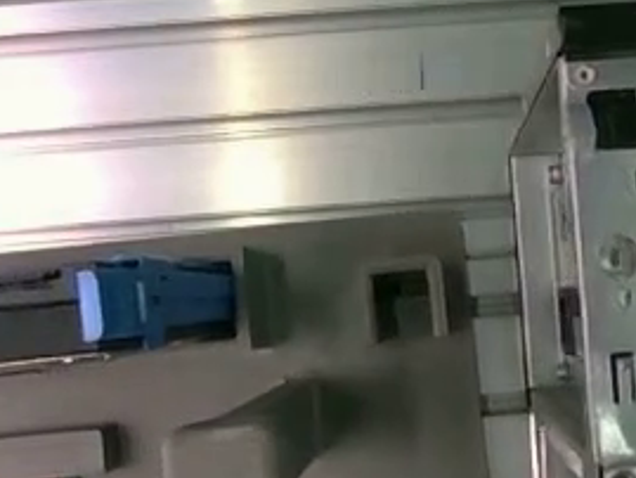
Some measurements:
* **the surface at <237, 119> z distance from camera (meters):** 0.392
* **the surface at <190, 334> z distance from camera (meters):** 0.303
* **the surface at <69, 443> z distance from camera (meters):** 0.373
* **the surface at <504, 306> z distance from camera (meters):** 0.371
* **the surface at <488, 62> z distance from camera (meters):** 0.379
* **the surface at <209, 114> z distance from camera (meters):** 0.394
